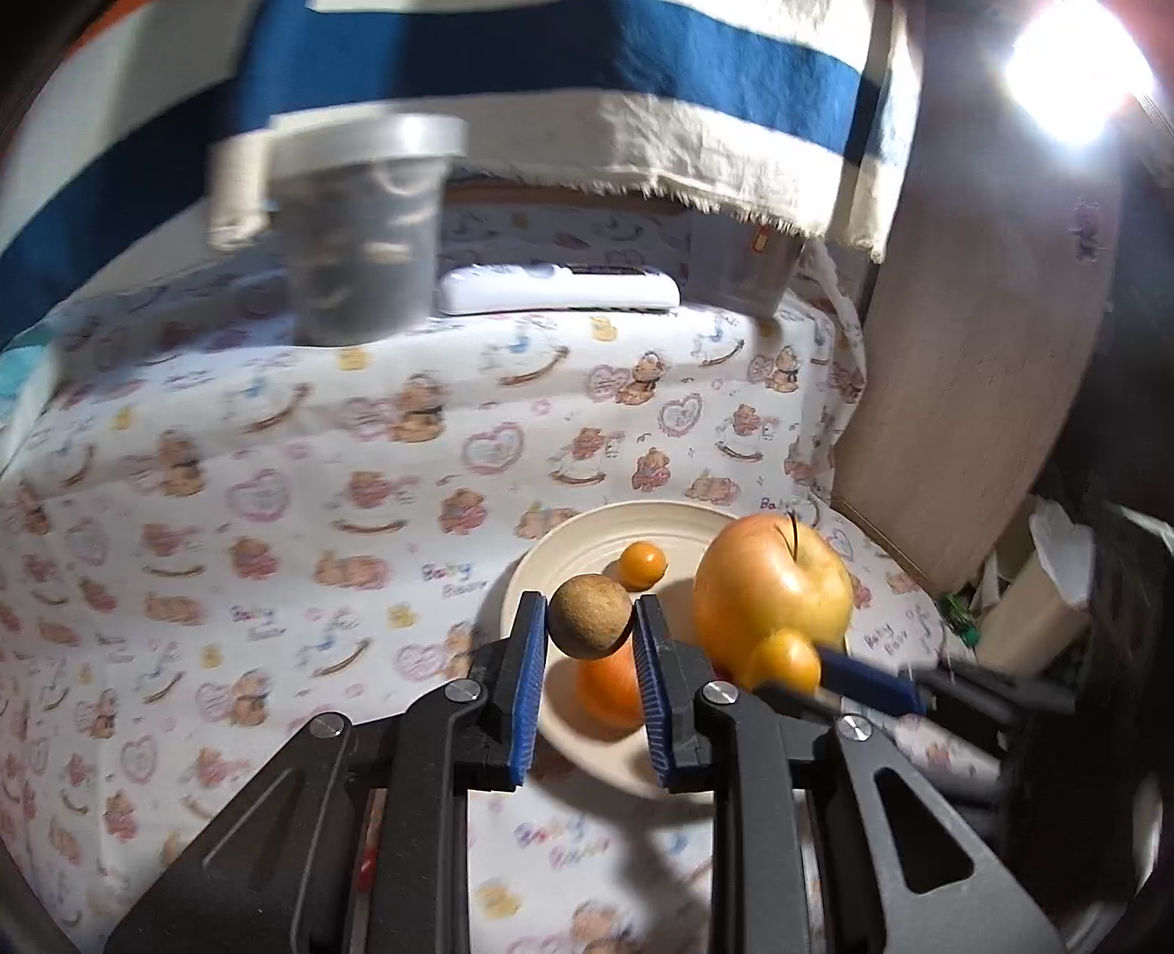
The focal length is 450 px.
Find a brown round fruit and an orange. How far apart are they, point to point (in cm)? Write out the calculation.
Brown round fruit: at (588, 614), depth ≈ 11.2 cm
Orange: at (642, 561), depth ≈ 26.1 cm
Offset across the image ≈ 3.5 cm
Depth offset = 26.1 - 11.2 = 14.9 cm
Straight-line distance = sqrt(offset across the image^2 + depth offset^2) = sqrt(3.5^2 + 14.9^2) = 15.3 cm
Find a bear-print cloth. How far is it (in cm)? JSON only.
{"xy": [250, 534], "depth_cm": 19.7}
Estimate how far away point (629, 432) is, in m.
0.292
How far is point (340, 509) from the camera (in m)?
0.219
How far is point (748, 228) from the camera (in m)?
0.245
